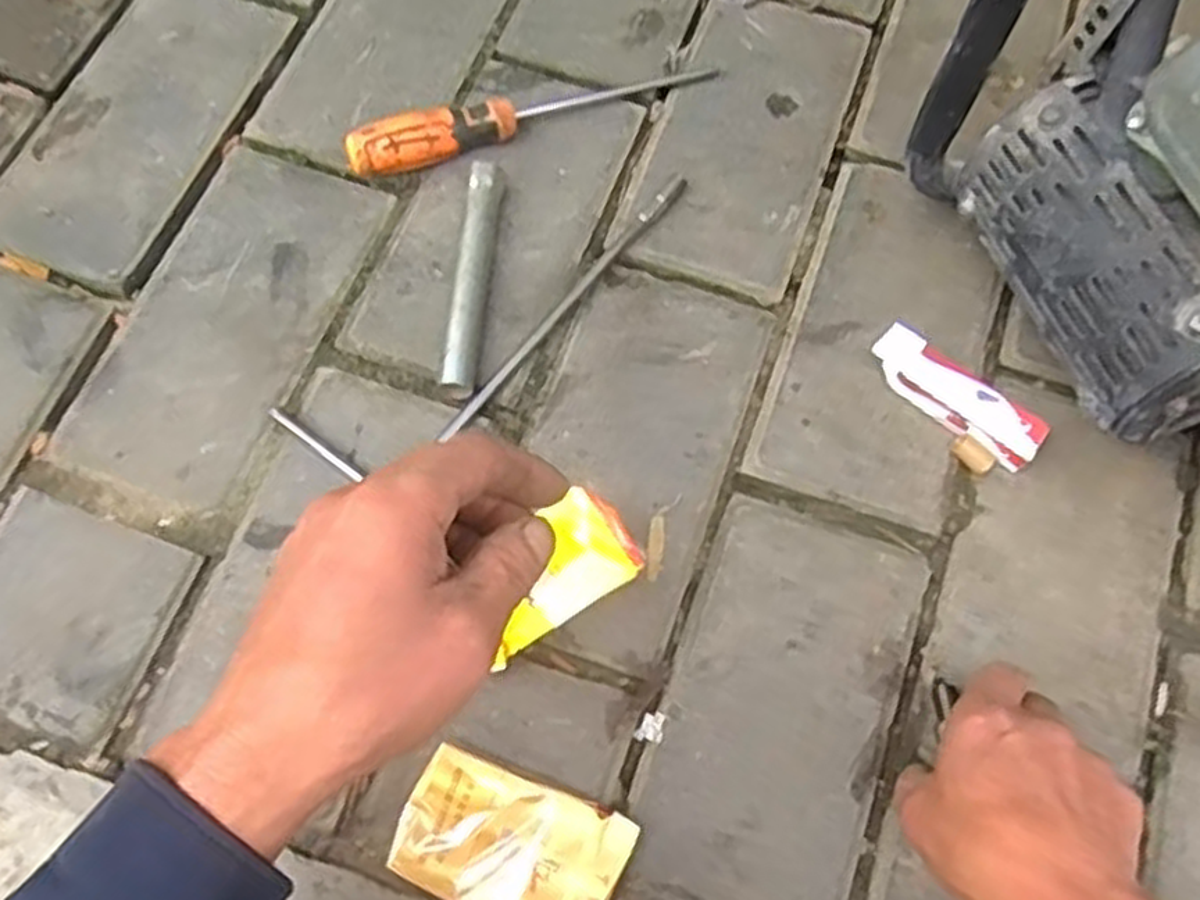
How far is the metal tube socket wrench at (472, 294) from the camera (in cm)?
58.6
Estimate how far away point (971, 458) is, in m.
0.55
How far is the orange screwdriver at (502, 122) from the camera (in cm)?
62.9
